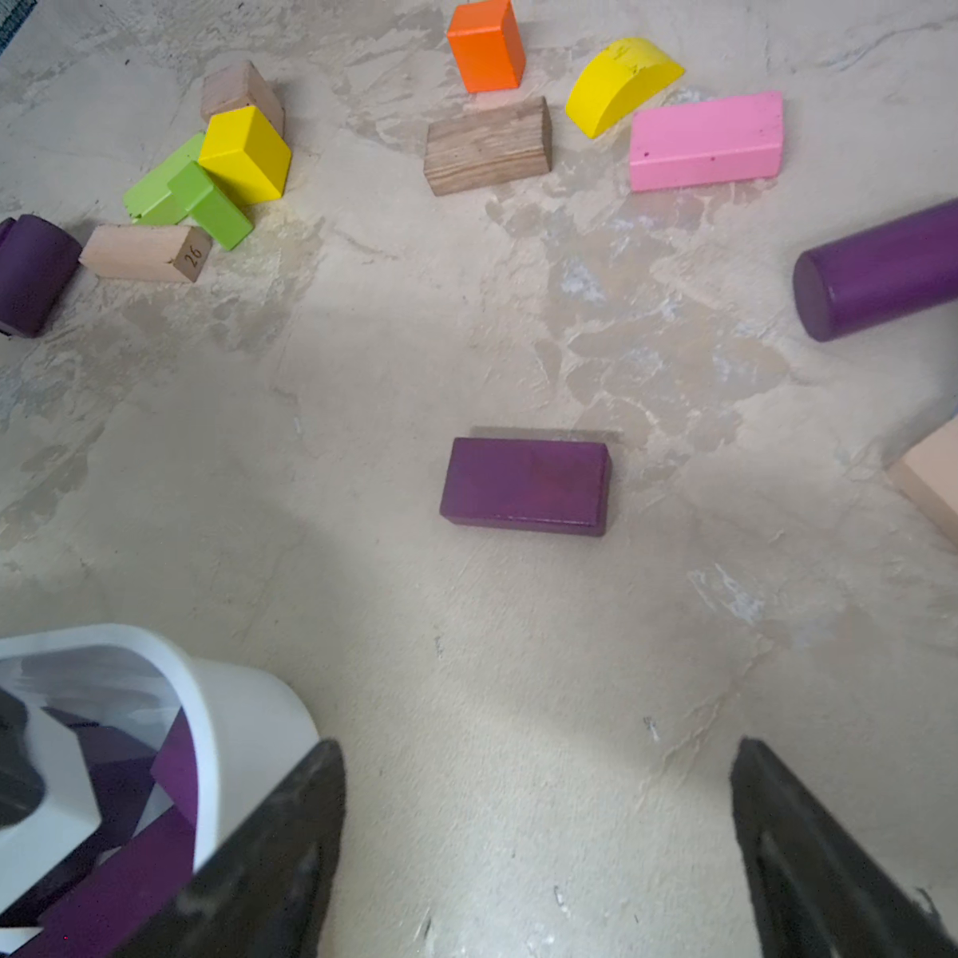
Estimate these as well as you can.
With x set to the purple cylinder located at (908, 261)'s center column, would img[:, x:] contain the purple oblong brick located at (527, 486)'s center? no
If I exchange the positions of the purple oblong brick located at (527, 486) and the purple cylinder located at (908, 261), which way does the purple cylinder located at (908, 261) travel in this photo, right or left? left
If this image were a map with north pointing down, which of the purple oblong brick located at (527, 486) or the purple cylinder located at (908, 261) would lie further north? the purple oblong brick
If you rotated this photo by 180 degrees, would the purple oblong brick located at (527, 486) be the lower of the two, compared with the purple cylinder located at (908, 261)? no
